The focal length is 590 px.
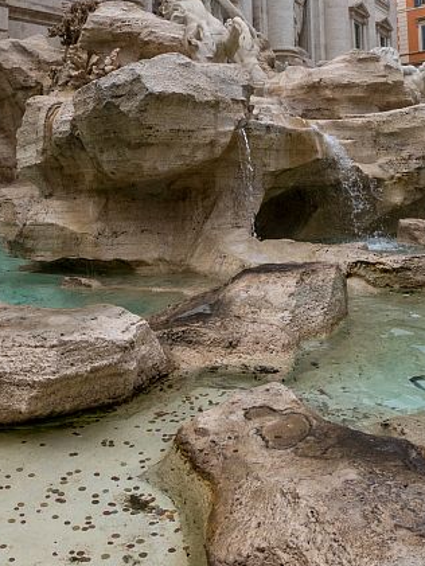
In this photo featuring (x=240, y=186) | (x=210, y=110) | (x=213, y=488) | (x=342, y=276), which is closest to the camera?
(x=213, y=488)

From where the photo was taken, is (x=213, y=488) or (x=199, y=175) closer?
(x=213, y=488)

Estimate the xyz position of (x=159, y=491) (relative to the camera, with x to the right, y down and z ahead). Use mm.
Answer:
(-145, 576, 1703)

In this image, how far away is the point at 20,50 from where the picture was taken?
8.53 meters

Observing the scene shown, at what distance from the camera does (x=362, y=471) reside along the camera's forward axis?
1446 millimetres

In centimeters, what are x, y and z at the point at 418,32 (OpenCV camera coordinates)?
(1065, -1294, 2916)

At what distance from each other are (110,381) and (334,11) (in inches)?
798

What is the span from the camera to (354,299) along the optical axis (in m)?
3.95

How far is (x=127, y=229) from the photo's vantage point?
5098 millimetres

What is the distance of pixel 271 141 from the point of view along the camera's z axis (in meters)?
4.91

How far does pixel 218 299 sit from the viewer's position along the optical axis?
10.5 ft

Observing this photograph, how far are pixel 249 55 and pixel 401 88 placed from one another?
9.18 feet

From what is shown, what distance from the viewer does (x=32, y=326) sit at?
2.30 metres

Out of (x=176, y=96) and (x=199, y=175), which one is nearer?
(x=176, y=96)

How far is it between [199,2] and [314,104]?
6.96ft

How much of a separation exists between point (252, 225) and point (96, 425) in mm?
3047

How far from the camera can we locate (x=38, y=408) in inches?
81.3

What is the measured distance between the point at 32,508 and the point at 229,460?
534mm

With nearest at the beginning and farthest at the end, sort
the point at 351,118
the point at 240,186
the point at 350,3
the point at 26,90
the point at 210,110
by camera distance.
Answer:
the point at 210,110, the point at 240,186, the point at 351,118, the point at 26,90, the point at 350,3

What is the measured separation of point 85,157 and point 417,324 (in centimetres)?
294

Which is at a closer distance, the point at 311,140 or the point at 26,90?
the point at 311,140

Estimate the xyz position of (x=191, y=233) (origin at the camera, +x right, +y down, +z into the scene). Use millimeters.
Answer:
(-174, -449, 5117)

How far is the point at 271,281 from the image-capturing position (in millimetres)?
3215
